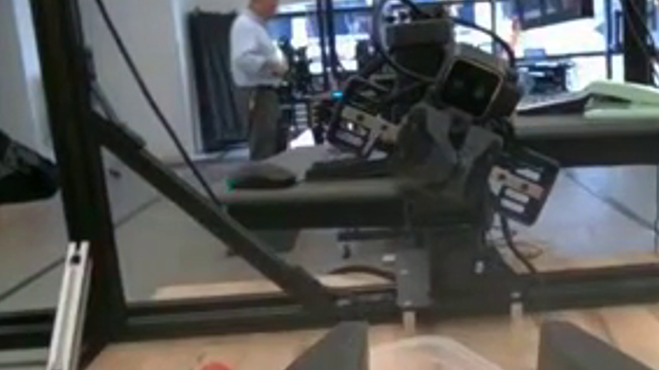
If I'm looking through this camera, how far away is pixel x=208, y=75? Approximately 576.5 centimeters.
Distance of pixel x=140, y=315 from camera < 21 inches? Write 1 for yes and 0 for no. 0
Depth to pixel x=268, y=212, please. 116.3 centimeters from the camera.
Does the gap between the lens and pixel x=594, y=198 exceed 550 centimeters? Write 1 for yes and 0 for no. 0
